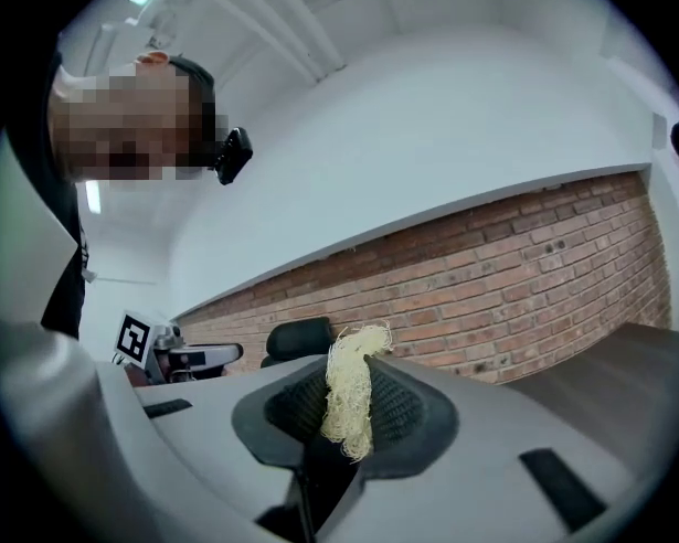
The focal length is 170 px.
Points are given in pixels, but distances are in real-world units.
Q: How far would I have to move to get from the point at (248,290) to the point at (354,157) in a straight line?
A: Estimated: 1134 mm.
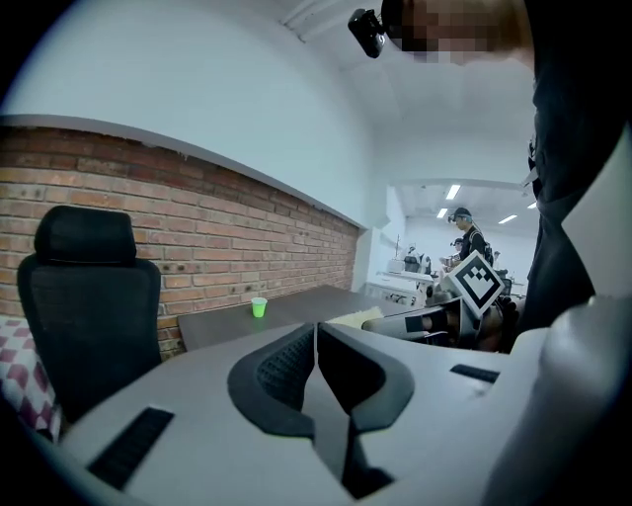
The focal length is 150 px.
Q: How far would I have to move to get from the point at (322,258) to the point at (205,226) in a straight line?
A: Estimated: 1057 mm.
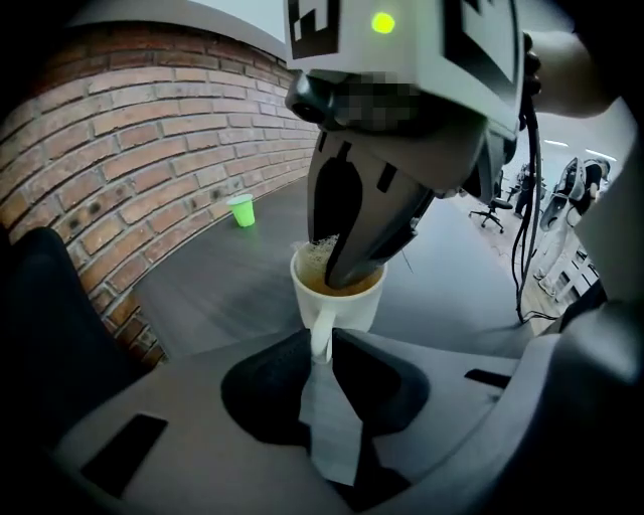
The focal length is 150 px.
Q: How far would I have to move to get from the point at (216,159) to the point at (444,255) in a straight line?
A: Estimated: 751 mm.
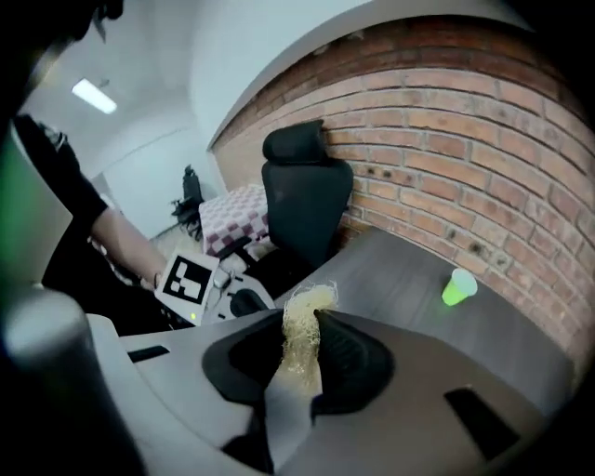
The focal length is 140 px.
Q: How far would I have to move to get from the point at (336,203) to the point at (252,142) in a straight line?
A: Estimated: 1071 mm.
